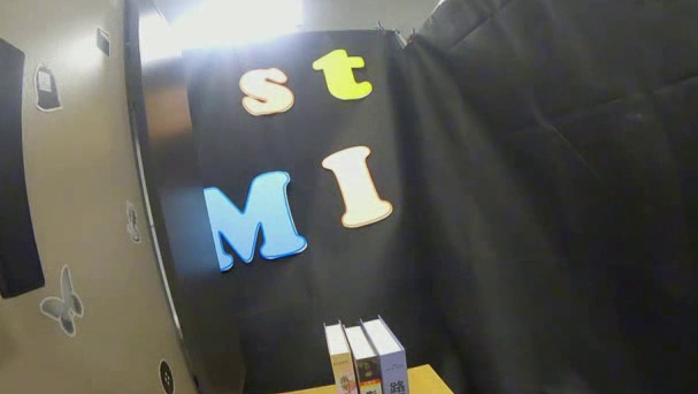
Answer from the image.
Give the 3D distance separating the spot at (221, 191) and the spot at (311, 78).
roughly 56.1 cm
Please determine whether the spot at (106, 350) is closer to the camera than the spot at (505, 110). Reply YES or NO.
YES
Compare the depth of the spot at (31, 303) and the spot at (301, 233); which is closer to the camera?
the spot at (31, 303)
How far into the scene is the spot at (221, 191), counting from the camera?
roughly 106.4 cm
